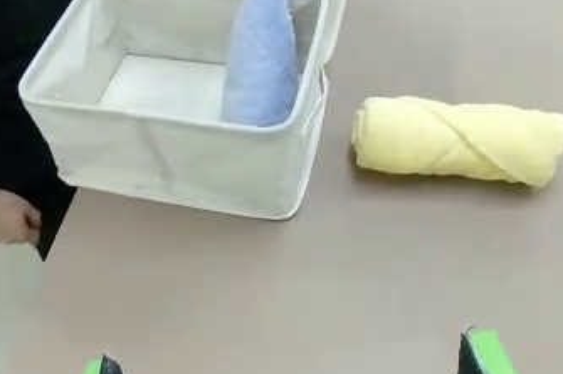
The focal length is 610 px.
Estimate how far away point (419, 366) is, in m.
0.528
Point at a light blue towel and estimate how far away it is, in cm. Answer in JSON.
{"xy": [261, 81], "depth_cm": 59.5}
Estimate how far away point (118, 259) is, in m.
0.618
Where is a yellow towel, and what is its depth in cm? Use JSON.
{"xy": [404, 135], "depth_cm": 59.6}
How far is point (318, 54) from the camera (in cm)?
57.4
